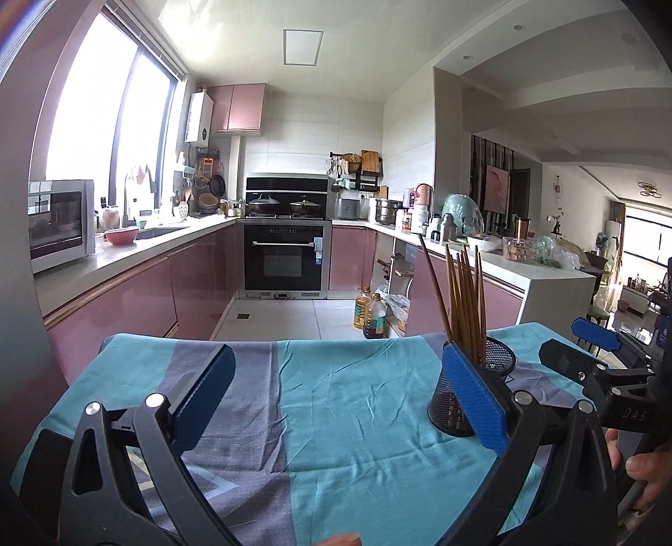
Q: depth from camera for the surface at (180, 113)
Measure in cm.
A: It's 162.7cm away.
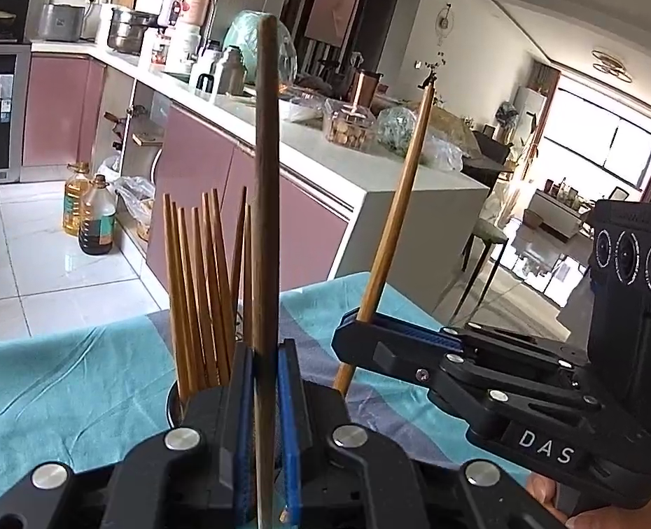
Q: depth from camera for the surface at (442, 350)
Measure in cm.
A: It's 15.9cm away.
